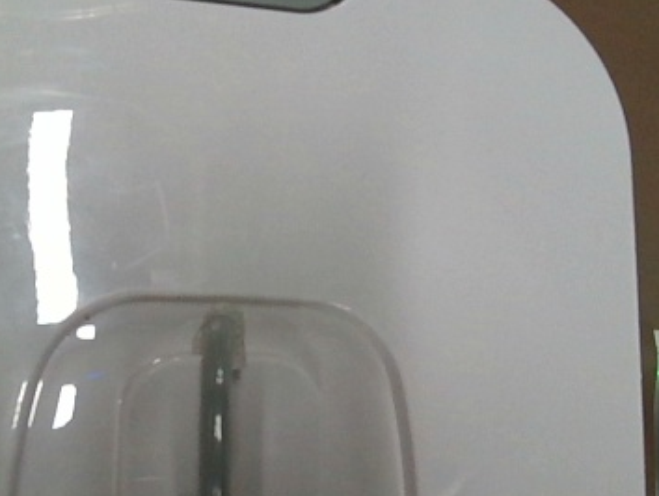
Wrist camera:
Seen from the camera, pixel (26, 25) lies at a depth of 17.5 centimeters.
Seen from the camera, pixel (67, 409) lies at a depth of 16.8 centimeters.
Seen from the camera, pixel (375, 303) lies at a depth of 19.1 centimeters.
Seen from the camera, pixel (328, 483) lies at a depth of 18.0 centimeters.
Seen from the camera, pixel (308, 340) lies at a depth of 18.7 centimeters.
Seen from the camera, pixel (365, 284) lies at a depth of 19.1 centimeters.
